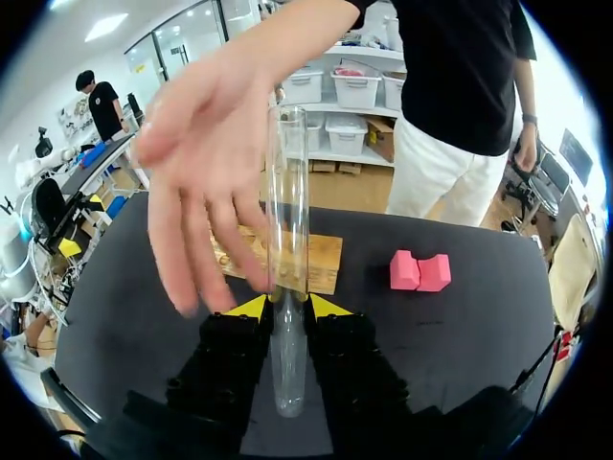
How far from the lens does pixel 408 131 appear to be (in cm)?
38.4

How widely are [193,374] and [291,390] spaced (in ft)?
0.217

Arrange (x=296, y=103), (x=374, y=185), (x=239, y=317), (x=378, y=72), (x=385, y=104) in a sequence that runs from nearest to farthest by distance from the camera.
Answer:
(x=239, y=317), (x=378, y=72), (x=385, y=104), (x=296, y=103), (x=374, y=185)

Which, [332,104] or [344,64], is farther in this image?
[332,104]

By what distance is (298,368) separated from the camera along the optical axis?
0.087 metres

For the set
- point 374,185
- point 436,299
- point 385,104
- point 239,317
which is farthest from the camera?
point 374,185

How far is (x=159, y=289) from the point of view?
280 mm

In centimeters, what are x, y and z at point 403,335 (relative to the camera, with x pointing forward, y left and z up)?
(20.3, -14.1, -14.5)

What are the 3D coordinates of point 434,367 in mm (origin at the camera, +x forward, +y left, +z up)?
(163, -182, -187)

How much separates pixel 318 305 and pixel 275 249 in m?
0.035

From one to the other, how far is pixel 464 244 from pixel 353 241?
215 millimetres

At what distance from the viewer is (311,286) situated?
0.254m

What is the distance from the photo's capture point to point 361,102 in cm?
105.2

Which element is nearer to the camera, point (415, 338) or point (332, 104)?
point (415, 338)

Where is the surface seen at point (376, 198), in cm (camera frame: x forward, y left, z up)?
(137.6, -59.8, 17.7)

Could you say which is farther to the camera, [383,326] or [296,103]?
[296,103]

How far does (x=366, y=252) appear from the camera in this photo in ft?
0.952

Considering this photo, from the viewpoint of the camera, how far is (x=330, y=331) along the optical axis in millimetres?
73

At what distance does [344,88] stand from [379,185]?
2.552ft

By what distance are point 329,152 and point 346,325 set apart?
1.569 meters

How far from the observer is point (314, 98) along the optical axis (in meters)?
1.172

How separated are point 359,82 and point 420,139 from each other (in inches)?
33.55

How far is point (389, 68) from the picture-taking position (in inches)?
45.05
